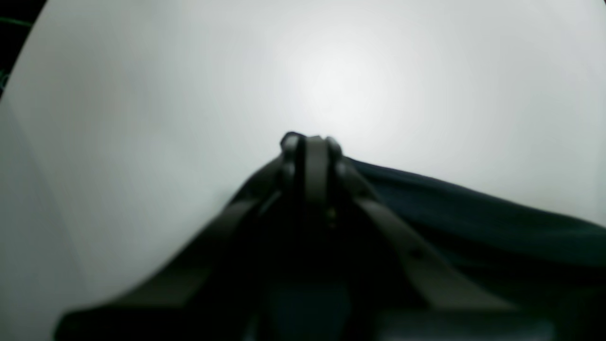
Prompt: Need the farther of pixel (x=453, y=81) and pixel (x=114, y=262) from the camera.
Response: pixel (x=453, y=81)

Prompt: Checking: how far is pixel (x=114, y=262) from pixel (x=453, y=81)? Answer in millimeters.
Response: approximately 291 mm

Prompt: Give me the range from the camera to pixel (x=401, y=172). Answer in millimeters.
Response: approximately 192 mm

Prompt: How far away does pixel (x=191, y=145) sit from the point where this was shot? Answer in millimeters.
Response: approximately 188 mm

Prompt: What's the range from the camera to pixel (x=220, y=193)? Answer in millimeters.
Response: approximately 187 mm

